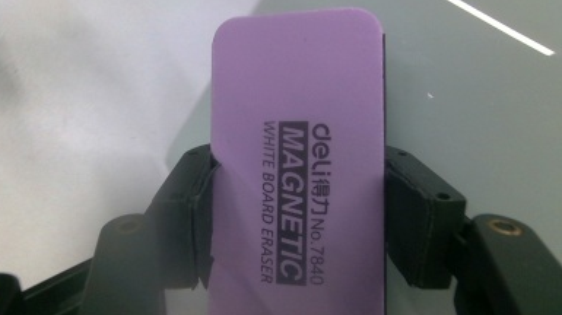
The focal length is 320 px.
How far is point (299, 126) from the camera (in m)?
0.079
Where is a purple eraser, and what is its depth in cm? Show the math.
Location: (298, 60)
Opposite edges: (221, 166), (383, 166)
Apparent size = 383 - 221 = 162 px
Physical size ≈ 4.0 cm
Depth = focal length * physical size / apparent size = 320 * 4.0 / 162 = 7.9 cm
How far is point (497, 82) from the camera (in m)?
0.108
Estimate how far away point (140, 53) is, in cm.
26.7
